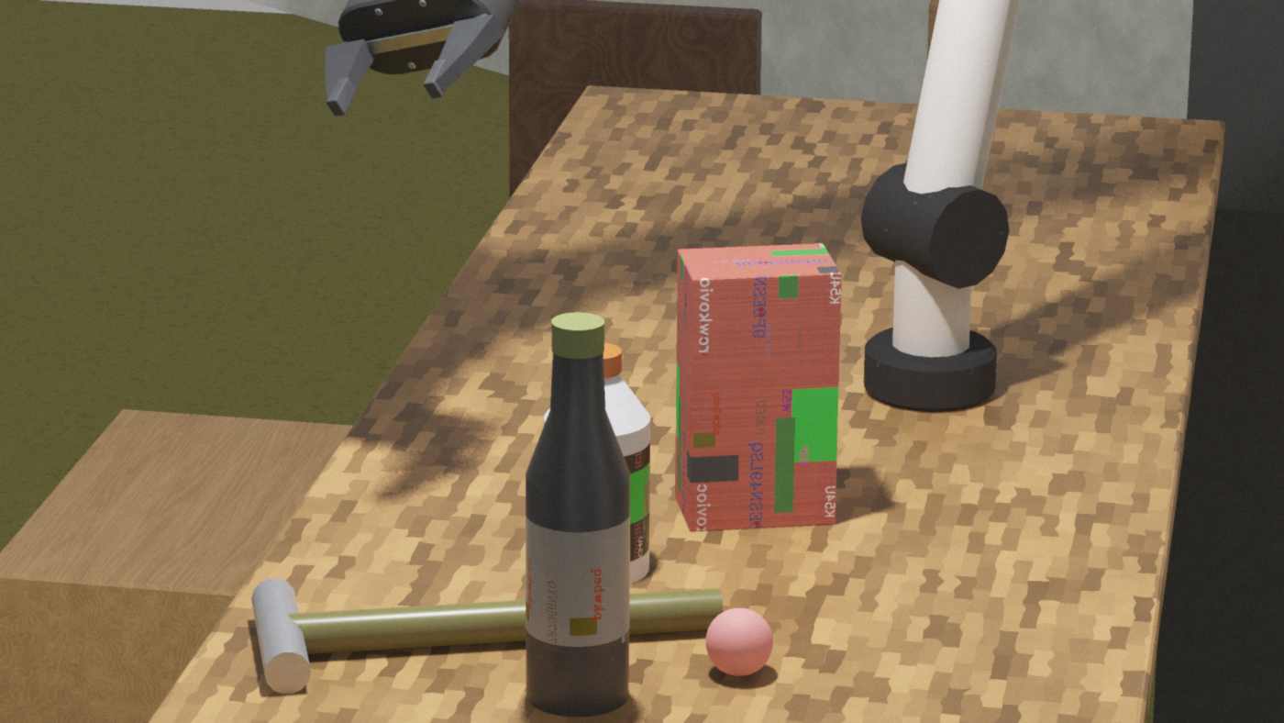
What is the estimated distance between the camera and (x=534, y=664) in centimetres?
228.0

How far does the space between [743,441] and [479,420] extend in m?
0.269

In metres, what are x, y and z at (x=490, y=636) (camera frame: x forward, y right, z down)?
(2.360, -0.091, 0.164)

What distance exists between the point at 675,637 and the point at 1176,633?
1474 mm

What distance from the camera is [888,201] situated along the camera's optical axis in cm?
273.5

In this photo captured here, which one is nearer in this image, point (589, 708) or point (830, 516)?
point (589, 708)

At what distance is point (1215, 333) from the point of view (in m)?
3.664

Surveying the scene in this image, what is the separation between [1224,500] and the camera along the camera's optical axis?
12.196 ft

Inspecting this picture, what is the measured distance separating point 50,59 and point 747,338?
4.508 m

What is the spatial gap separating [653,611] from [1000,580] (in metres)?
0.238

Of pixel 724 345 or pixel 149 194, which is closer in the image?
pixel 724 345

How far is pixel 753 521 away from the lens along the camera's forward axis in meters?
2.544

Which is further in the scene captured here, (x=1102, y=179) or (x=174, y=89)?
(x=174, y=89)

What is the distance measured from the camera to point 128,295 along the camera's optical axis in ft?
18.608

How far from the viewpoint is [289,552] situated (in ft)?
8.212

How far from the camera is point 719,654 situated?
7.593 ft

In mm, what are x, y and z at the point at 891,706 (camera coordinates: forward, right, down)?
(2293, 144, 200)
